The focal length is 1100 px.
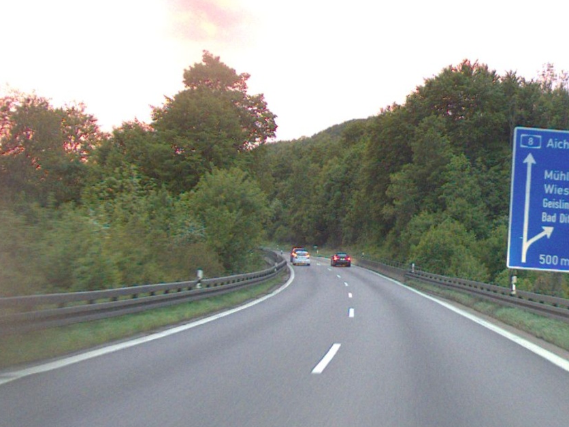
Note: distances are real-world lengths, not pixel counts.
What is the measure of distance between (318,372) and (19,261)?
29834 millimetres

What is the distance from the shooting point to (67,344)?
19719 millimetres

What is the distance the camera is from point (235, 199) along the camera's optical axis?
230ft

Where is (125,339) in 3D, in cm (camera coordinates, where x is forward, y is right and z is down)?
(2313, -323, 247)

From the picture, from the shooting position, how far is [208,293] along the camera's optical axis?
121ft

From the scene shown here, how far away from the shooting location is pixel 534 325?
27.1m

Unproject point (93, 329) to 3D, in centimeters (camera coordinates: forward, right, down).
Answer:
(2256, -376, 220)

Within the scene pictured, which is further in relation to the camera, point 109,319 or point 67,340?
point 109,319

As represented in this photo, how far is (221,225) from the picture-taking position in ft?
197

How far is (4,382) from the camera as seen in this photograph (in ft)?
48.7

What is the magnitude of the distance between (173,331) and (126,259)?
15415mm

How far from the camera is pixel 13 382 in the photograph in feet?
49.0

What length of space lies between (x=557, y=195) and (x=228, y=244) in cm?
2922

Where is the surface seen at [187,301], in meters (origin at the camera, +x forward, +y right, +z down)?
(32.34, -2.77, 2.42)

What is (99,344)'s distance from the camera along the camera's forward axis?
21370 millimetres

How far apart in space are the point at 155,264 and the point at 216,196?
25.1 m

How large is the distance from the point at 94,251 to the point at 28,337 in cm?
1865

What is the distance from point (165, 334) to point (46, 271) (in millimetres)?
13849

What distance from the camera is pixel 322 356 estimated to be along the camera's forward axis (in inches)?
757
